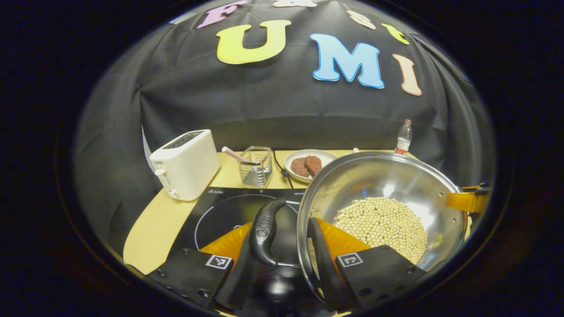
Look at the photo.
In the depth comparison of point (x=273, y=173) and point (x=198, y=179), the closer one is point (x=198, y=179).
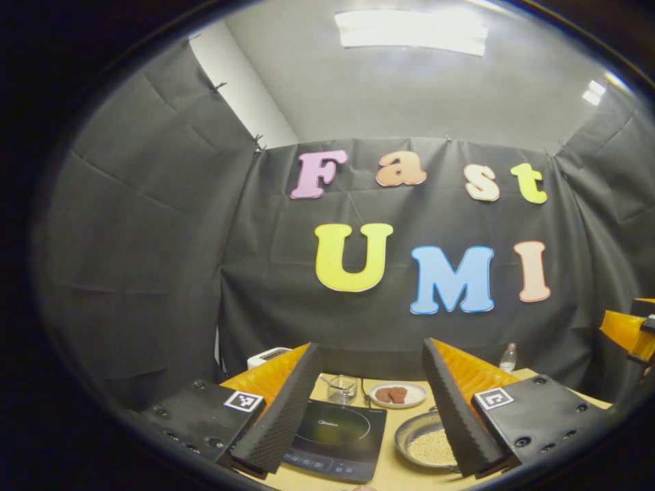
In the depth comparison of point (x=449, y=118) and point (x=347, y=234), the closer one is point (x=347, y=234).
